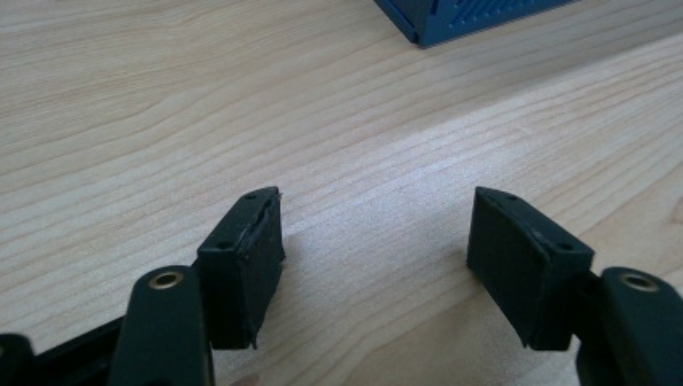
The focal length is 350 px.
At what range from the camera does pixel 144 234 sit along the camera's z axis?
0.11 metres

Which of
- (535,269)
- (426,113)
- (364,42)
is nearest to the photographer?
(535,269)

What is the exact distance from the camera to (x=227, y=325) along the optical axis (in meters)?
0.07

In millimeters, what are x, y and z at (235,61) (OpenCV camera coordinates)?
(-46, -57, 151)

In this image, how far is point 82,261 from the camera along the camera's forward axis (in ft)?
0.35

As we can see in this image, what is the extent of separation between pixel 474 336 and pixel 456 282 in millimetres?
15

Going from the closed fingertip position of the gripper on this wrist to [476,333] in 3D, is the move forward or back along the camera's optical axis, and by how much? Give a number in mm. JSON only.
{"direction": "back", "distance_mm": 18}

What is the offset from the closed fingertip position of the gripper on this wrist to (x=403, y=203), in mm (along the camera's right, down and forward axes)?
(11, -4, 3)

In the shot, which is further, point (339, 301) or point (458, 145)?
point (458, 145)

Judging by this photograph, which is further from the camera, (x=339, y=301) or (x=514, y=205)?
(x=339, y=301)

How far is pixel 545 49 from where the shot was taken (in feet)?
0.51

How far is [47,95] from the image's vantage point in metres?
0.14

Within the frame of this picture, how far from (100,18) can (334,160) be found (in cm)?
14.1

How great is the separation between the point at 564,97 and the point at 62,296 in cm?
19.0

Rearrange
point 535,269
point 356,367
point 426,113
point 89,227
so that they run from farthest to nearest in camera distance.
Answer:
1. point 426,113
2. point 89,227
3. point 356,367
4. point 535,269

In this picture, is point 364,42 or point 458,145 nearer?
point 458,145

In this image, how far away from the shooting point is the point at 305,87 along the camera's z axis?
0.14 meters

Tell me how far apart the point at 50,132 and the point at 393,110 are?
0.13m

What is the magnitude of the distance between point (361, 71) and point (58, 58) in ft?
0.44

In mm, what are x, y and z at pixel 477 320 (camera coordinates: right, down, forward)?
(38, 36, 98)

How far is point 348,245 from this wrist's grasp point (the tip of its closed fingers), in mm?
12

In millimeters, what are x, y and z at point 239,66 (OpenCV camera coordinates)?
(-44, -54, 150)

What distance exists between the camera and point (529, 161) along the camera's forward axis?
0.411ft

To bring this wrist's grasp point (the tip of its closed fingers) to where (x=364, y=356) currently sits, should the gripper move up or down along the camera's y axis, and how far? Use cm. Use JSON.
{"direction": "down", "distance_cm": 3.6}

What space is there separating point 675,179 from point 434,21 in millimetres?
105

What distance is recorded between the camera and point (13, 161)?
0.12 metres

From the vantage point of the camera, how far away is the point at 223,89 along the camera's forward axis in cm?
14.3
